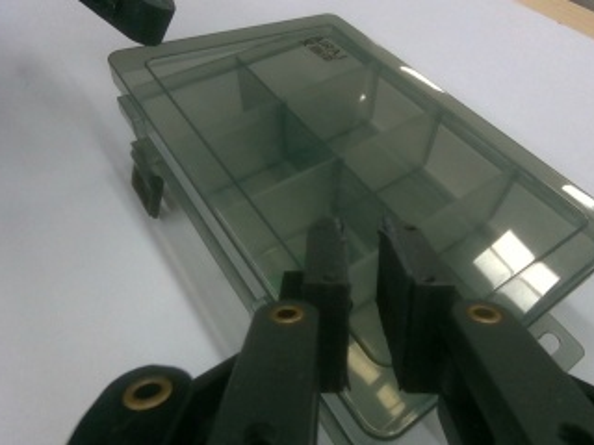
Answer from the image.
**How far away from the viewer does the point at <13, 128> sit?
[A] 8 centimeters [B] 14 centimeters [C] 4 centimeters [D] 25 centimeters**
D

**How far does the point at <15, 241> lie from the point of view of this shot?
[A] 11 centimeters [B] 40 centimeters [C] 5 centimeters [D] 20 centimeters**
D

**please estimate depth for the point at <435, 49>
[A] 30 centimeters [B] 66 centimeters [C] 309 centimeters [D] 142 centimeters**
A

**Which one's nearer, the point at <427, 279> or the point at <292, 208>?
[A] the point at <292, 208> [B] the point at <427, 279>**
B

**Q: distance between the point at <435, 49> and the point at <292, 208>?
[A] 11 centimeters [B] 3 centimeters [C] 21 centimeters [D] 5 centimeters**
C

**Need depth of the point at <271, 171> from the camera.
[A] 22 centimeters [B] 36 centimeters**
A

**What distance is there between the point at <427, 279> and the point at <15, 241>?
[A] 31 centimeters [B] 21 centimeters [C] 47 centimeters**
B

**Between the point at <13, 128> and the point at <271, 171>, what's the distance?
[A] 16 centimeters [B] 34 centimeters**
A

